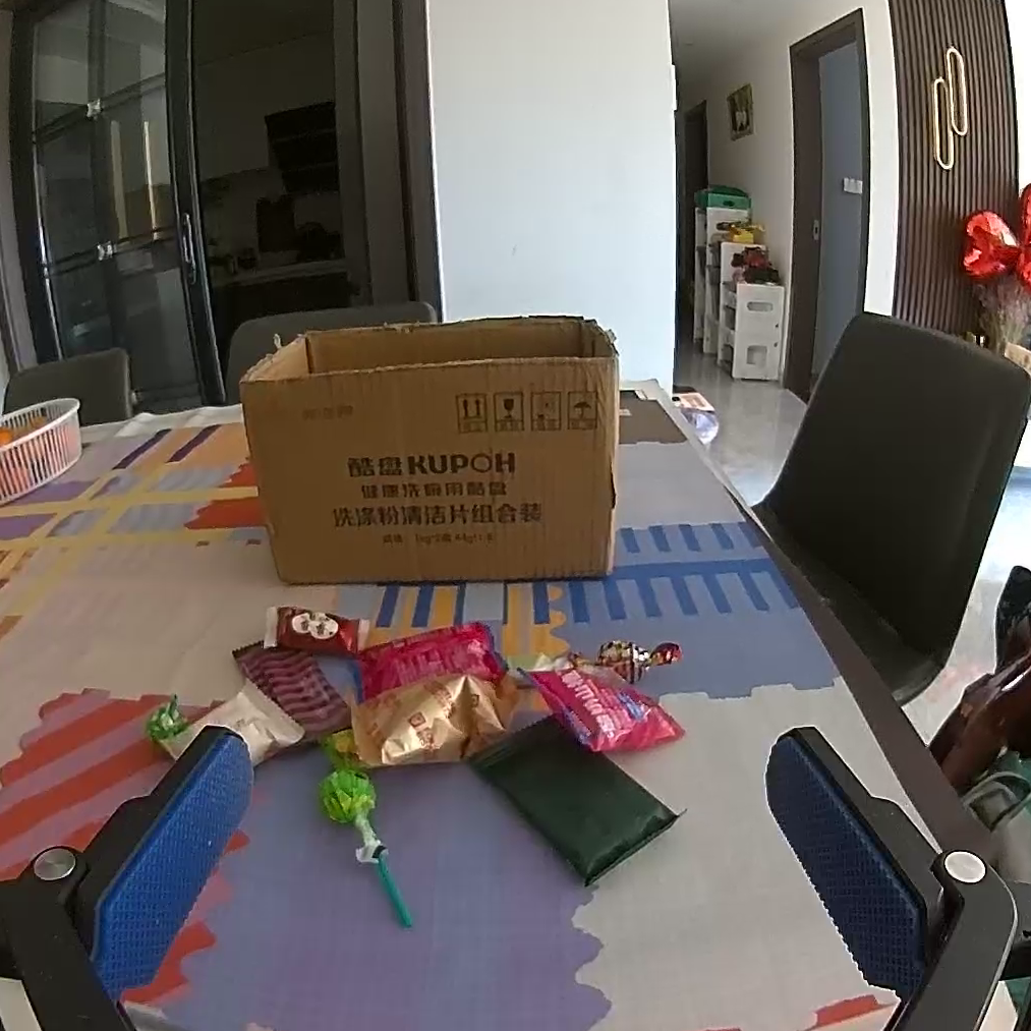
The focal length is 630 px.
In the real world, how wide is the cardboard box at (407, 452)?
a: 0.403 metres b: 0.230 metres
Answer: b
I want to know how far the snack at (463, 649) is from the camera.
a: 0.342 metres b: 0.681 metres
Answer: a
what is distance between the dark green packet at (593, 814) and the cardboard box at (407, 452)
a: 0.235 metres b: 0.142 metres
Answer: a
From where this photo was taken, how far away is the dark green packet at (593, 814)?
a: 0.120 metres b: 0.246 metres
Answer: b
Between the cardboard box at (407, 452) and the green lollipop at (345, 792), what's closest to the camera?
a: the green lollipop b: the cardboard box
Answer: a
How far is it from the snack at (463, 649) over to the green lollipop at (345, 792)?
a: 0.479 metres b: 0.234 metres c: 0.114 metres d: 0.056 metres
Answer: c
